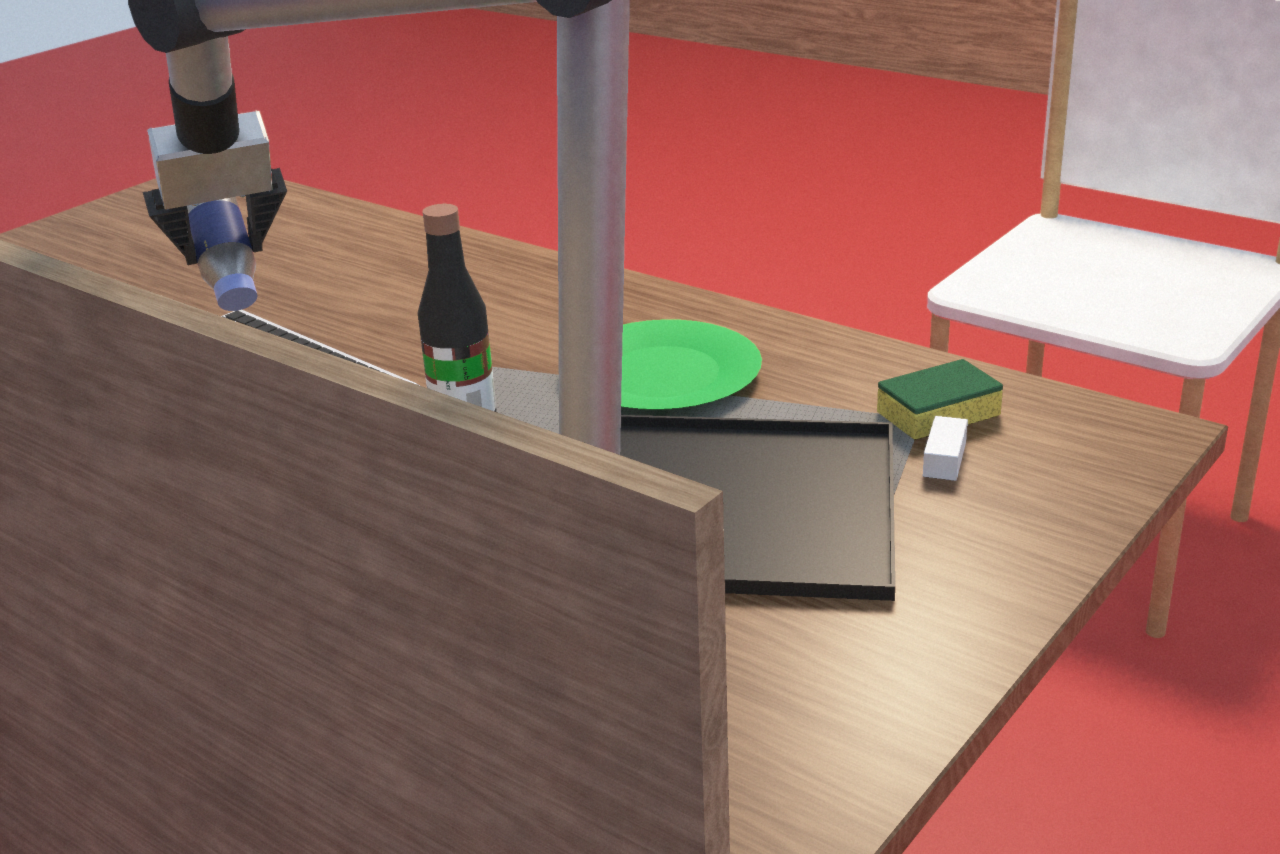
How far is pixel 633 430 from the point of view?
1376 mm

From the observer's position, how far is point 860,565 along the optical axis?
1.169 m

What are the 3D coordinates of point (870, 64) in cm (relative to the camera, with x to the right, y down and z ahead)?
(76.1, -119.7, 490.2)

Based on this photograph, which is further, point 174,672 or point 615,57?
point 174,672

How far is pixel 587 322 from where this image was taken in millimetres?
885

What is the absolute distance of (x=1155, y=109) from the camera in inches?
89.72

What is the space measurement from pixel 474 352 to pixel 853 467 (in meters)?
0.347

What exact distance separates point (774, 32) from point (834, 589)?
4.222 m

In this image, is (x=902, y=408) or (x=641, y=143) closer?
(x=902, y=408)

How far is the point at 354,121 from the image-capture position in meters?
4.639

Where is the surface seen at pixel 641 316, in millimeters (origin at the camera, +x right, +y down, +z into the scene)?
(2, -119, 1604)

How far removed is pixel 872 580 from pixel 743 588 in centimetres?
10.1

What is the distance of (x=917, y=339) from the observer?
311.9 cm

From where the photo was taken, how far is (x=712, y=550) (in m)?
0.620

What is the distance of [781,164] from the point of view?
13.501 feet

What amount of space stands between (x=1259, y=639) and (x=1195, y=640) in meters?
0.093

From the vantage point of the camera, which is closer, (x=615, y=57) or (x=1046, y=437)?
(x=615, y=57)
